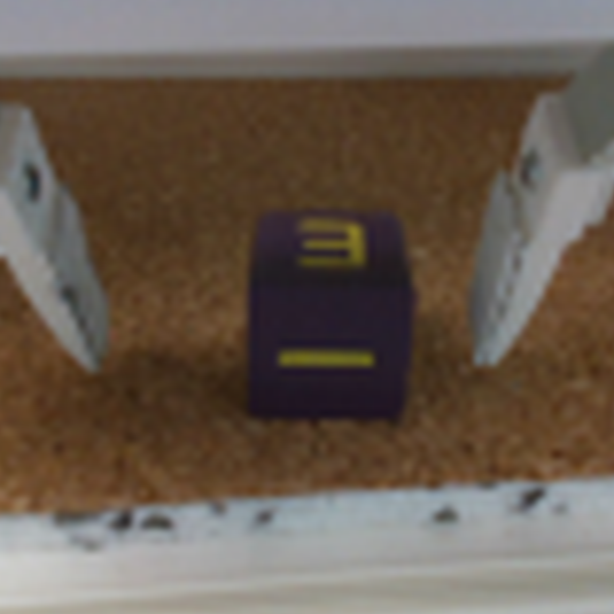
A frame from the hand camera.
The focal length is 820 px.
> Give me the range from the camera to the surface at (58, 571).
15.7 centimeters
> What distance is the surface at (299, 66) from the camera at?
41.3 centimeters
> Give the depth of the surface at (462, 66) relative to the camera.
42.2 centimeters
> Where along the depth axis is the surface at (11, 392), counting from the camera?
18.3 centimeters
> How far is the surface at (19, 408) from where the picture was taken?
17.8 centimeters
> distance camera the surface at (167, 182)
29.1 centimeters
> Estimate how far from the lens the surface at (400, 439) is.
17.3 centimeters
